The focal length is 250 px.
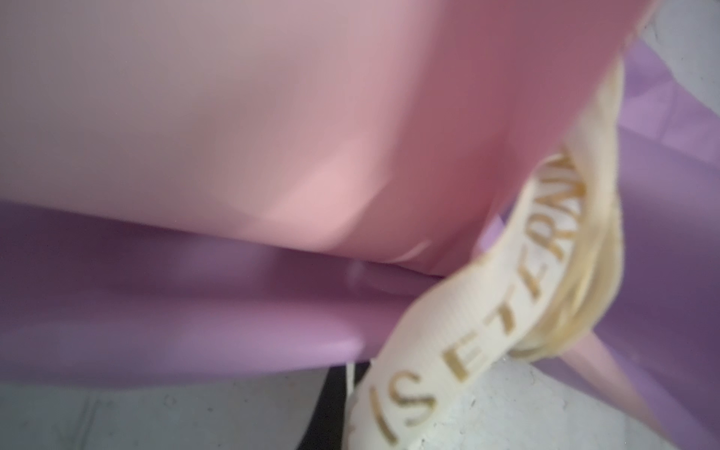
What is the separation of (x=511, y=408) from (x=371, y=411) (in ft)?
0.349

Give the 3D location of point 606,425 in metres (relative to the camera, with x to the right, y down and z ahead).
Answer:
(0.121, 0.091, 0.121)

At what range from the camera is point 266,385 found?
10.7cm

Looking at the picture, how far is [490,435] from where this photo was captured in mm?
114

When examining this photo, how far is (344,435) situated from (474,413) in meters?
0.091

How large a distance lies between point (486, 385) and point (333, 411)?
89 millimetres

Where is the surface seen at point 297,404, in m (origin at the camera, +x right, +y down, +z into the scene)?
(-0.024, 0.072, 0.107)

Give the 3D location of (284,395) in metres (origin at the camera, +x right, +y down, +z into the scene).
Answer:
(-0.029, 0.069, 0.107)

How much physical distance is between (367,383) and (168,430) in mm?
100

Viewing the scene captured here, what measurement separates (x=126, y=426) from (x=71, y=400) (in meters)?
0.023

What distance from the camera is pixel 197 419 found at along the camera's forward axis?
0.102m

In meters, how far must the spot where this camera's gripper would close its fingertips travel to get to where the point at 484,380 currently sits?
0.069

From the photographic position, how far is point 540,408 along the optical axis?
119 mm

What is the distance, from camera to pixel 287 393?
107mm

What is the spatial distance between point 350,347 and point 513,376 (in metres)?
0.109

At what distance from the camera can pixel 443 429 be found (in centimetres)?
11.2

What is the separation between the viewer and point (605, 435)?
120 mm

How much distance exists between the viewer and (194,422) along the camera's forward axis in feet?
0.333

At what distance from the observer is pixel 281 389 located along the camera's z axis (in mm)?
107
